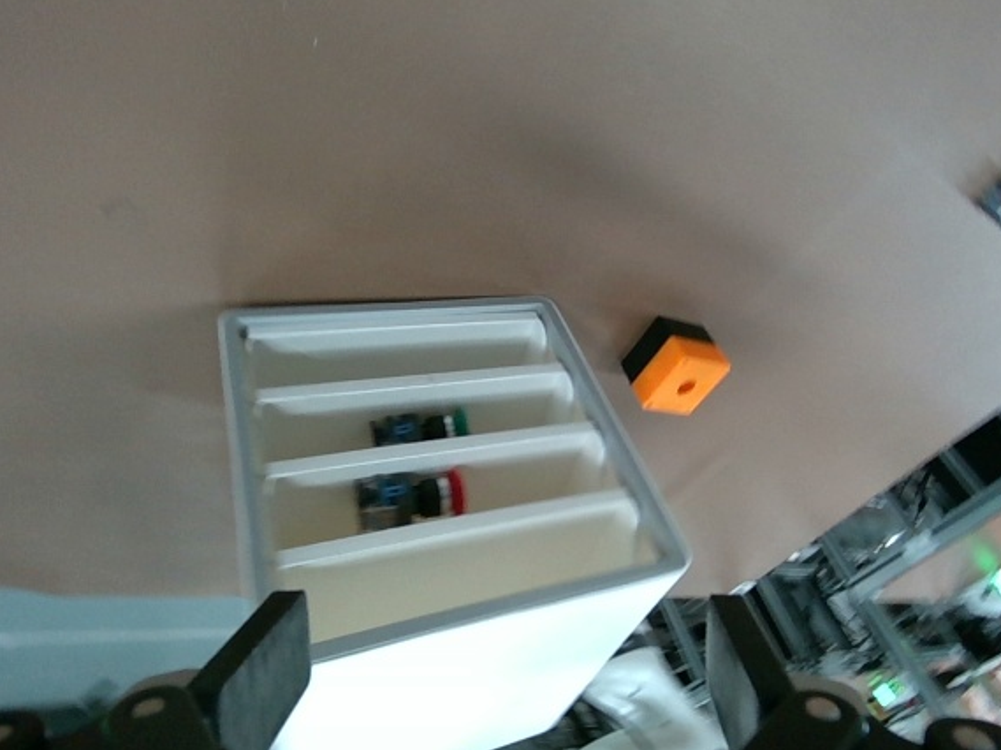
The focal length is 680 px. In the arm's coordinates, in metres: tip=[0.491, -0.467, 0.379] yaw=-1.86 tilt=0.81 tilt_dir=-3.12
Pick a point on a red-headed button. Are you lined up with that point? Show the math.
Red-headed button: pixel (437, 495)
Going straight down, the gripper lands at: (329, 18)
Error right in the picture ≈ -0.008 m (measured parallel to the ground, though from here the point appears right of the landing spot)
Error up in the picture ≈ -0.277 m
Picture right, in the arm's axes = (cos(yaw), sin(yaw)) = (cos(-1.86), sin(-1.86)) = (-0.285, -0.958)
Picture up, in the arm's axes = (-sin(yaw), cos(yaw)) = (0.958, -0.285)
Move = error right · picture right + error up · picture up = -0.008 · (-0.285, -0.958) + (-0.277) · (0.958, -0.285) = (-0.263, 0.087) m
New position = tip + move = (0.491, -0.467) + (-0.263, 0.087) = (0.228, -0.380) m
Length of the move = √((-0.263)² + 0.087²) = 0.277 m
Lined up (within 0.02 m)? 0.277 ≥ 0.02, so no
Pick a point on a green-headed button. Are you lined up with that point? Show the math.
Green-headed button: pixel (444, 421)
Going straight down, the gripper lands at: (329, 18)
Error right in the picture ≈ 0.012 m
Error up in the picture ≈ -0.287 m
Picture right, in the arm's axes = (cos(yaw), sin(yaw)) = (cos(-1.86), sin(-1.86)) = (-0.285, -0.958)
Picture up, in the arm's axes = (-sin(yaw), cos(yaw)) = (0.958, -0.285)
Move = error right · picture right + error up · picture up = 0.012 · (-0.285, -0.958) + (-0.287) · (0.958, -0.285) = (-0.278, 0.070) m
New position = tip + move = (0.491, -0.467) + (-0.278, 0.070) = (0.213, -0.397) m
Length of the move = √((-0.278)² + 0.070²) = 0.287 m
Lined up (within 0.02 m)? 0.287 ≥ 0.02, so no
